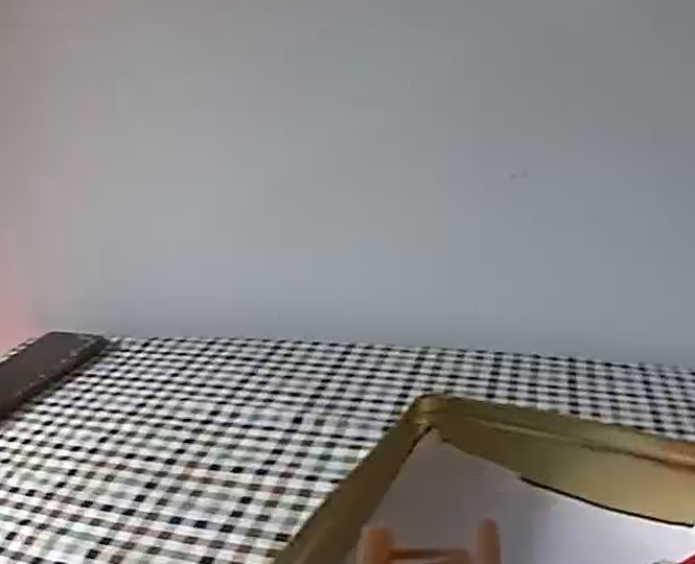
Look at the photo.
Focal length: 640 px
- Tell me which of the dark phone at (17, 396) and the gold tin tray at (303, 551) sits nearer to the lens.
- The gold tin tray sits closer.
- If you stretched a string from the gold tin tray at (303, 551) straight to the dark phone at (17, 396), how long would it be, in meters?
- Just about 0.306 m.
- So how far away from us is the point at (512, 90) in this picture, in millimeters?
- 437 mm or so.
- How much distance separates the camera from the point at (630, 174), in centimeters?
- It's roughly 43.2 cm from the lens.
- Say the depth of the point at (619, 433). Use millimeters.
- The point at (619, 433) sits about 261 mm away.
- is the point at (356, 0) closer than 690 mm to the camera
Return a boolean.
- True
